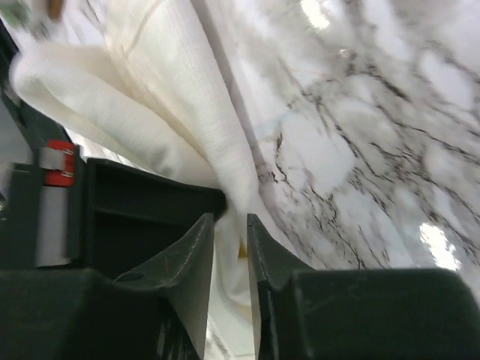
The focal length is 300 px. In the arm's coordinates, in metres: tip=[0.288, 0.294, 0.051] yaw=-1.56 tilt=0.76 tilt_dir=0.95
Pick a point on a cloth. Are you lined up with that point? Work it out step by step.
Cloth: at (145, 94)
Where the gripper would land if it went straight down: (255, 202)
Offset right in the picture ~ -0.088 m
Offset up in the picture ~ 0.051 m
Picture right, in the arm's axes = (cos(yaw), sin(yaw)) = (cos(-1.56), sin(-1.56)) = (0.011, -1.000)
Picture up, in the arm's axes = (-sin(yaw), cos(yaw)) = (1.000, 0.011)
Move = offset right * picture right + offset up * picture up = -0.088 * (0.011, -1.000) + 0.051 * (1.000, 0.011) = (0.050, 0.089) m
New position = tip + move = (0.288, 0.294) + (0.050, 0.089) = (0.338, 0.383) m
Distance to move = sqrt(0.050**2 + 0.089**2) = 0.102 m
Lined up (within 0.02 m)? 0.102 >= 0.02, so no
